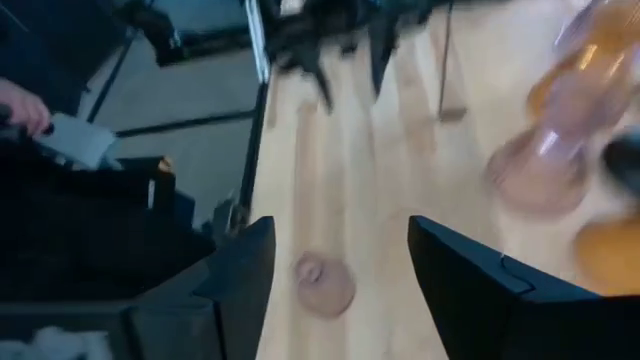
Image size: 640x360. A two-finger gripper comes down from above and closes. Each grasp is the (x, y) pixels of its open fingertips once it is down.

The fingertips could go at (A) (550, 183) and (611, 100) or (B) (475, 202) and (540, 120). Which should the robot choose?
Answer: A

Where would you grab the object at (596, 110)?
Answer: [[514, 127], [620, 160]]

